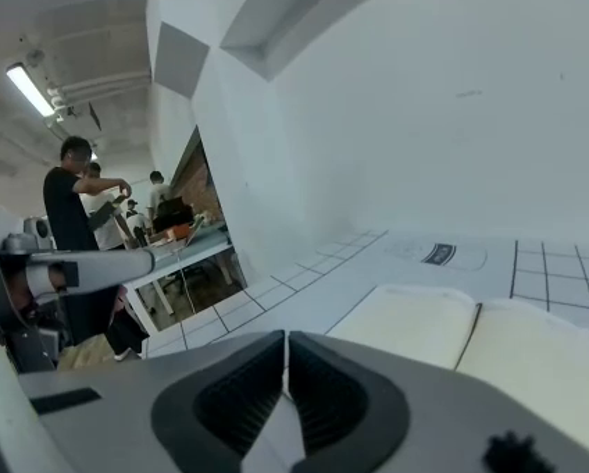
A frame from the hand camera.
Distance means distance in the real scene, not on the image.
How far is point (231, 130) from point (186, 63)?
approximately 40.2 centimeters
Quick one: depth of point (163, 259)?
approximately 99.2 centimeters
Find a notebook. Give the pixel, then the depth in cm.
(470, 345), 17.0 centimeters
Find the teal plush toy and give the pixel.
no teal plush toy in this image
